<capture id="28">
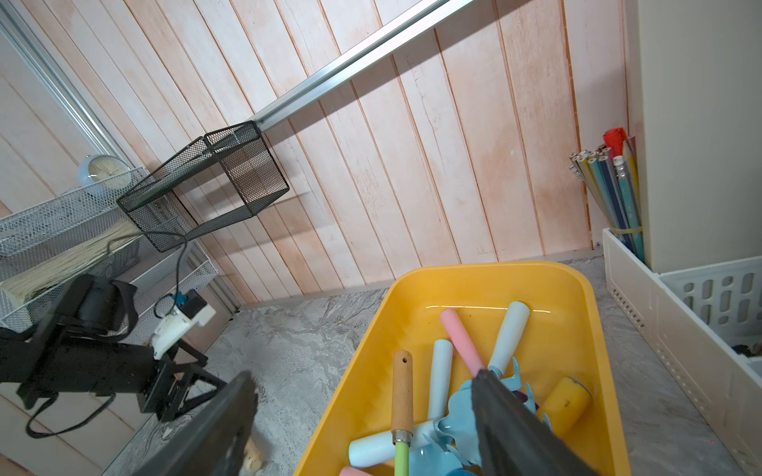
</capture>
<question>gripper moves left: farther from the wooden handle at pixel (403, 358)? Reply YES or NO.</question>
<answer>YES</answer>
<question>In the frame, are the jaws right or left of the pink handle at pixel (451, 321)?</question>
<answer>left</answer>
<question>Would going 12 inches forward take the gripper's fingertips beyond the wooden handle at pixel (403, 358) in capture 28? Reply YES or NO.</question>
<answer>YES</answer>
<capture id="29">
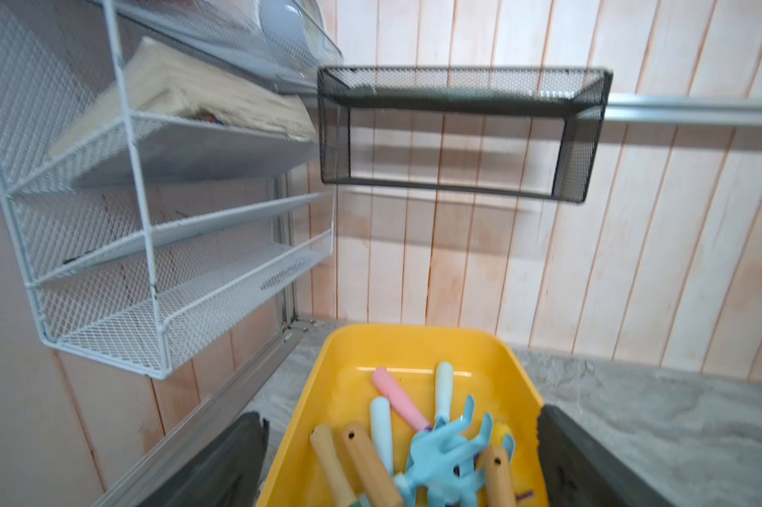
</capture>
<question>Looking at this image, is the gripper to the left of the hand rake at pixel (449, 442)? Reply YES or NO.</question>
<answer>YES</answer>
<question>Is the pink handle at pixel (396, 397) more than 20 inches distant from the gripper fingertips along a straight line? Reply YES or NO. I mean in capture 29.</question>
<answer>NO</answer>
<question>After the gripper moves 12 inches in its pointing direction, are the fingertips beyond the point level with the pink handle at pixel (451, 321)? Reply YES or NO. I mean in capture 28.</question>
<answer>YES</answer>
